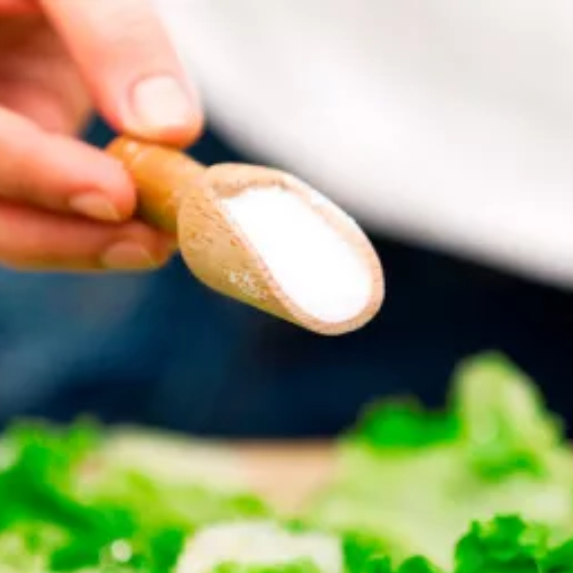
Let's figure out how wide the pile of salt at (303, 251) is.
2.1 centimeters

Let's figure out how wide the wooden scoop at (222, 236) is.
2.9 centimeters

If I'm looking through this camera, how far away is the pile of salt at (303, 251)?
51.8 centimeters

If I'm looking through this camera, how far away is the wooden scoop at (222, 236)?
51.3 centimeters

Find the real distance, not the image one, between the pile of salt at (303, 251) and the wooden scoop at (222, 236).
1.9 centimeters

